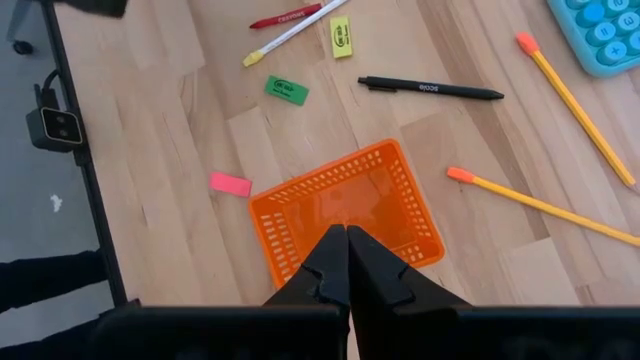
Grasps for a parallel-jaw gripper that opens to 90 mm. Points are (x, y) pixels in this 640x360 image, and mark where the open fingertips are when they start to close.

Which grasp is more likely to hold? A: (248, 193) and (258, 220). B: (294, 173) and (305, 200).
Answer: B

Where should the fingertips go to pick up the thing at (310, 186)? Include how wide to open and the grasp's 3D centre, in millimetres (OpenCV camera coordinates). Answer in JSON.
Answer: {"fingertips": [[318, 161], [330, 190]], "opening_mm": 31, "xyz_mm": [8, -6, 326]}

